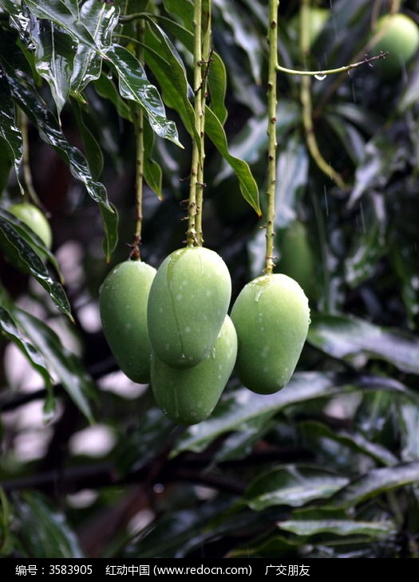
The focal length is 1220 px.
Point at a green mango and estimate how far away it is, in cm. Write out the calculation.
Location: (270, 331)
Edges: (262, 393), (276, 273)
Span in pixels = √((276 - 262)² + (393 - 273)²) = 121 px
True span ≈ 9.8 cm
Distance = focal length · true span / span in pixels = 1220 · 9.8 / 121 = 98.8 cm
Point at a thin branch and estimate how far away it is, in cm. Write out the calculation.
Location: (333, 71)
Edges: (278, 70), (388, 53)
Span in pixels = √((388 - 278)² + (70 - 53)²) = 111 px
True span ≈ 9.0 cm
Distance = focal length · true span / span in pixels = 1220 · 9.0 / 111 = 98.9 cm
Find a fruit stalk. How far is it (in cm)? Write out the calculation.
Location: (140, 155)
Edges: (137, 258), (142, 19)
Span in pixels = √((142 - 137)² + (258 - 19)²) = 239 px
True span ≈ 20.3 cm
Distance = focal length · true span / span in pixels = 1220 · 20.3 / 239 = 103.6 cm
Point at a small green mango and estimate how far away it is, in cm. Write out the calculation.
Location: (128, 316)
Edges: (124, 261), (132, 380)
Span in pixels = √((132 - 124)² + (380 - 261)²) = 119 px
True span ≈ 10.0 cm
Distance = focal length · true span / span in pixels = 1220 · 10.0 / 119 = 102.5 cm
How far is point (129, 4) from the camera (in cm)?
112.4
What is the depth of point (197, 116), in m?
0.948
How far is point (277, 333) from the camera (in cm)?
98.7
